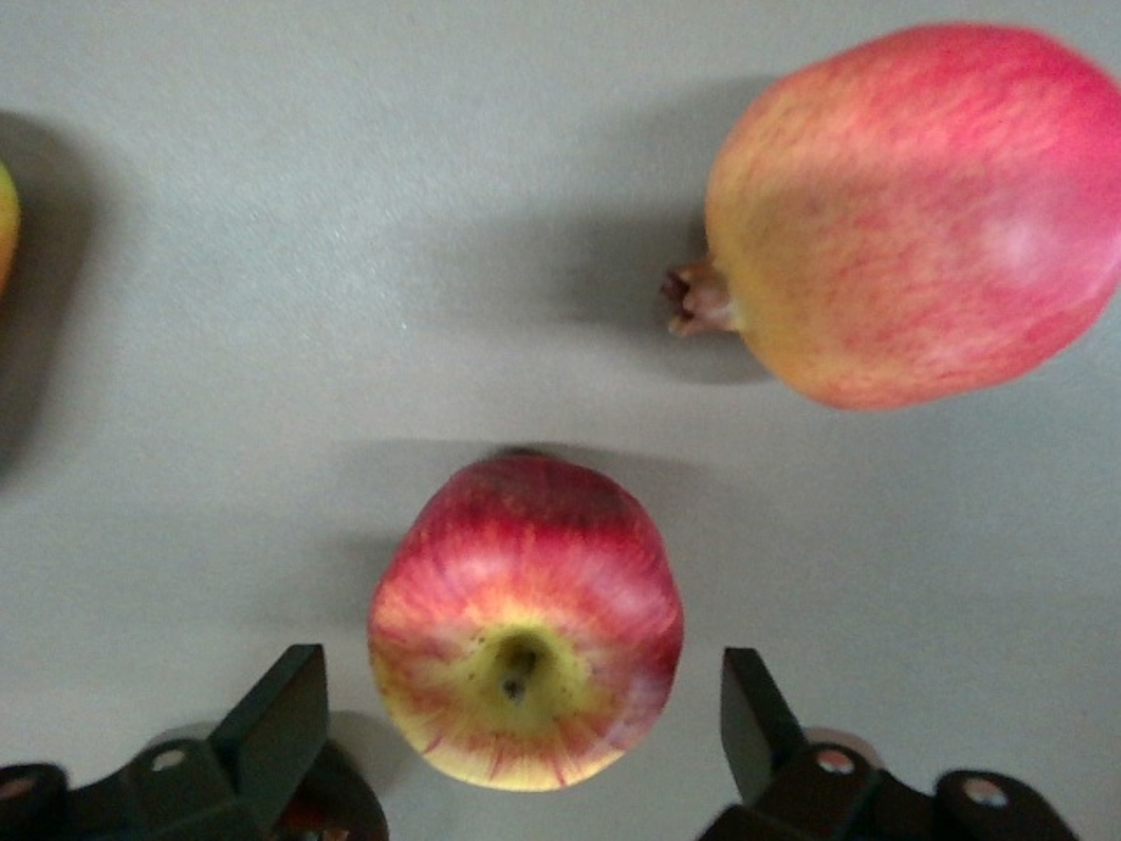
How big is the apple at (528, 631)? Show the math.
True size ≈ 7.2 cm
Edge pixels: (449, 775), (612, 481)
Size in pixels = √((612 − 449)² + (775 − 481)²) = 336 px
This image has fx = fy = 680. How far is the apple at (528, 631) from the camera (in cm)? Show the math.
Distance from the camera = focal length × true size / size in pixels = 680 × 7.2 / 336 = 14.6 cm
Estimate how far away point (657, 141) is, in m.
0.172
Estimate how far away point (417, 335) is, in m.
0.183
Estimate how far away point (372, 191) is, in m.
0.174
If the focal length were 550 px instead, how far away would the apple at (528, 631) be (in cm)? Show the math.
Distance from the camera = focal length × true size / size in pixels = 550 × 7.2 / 336 = 11.8 cm
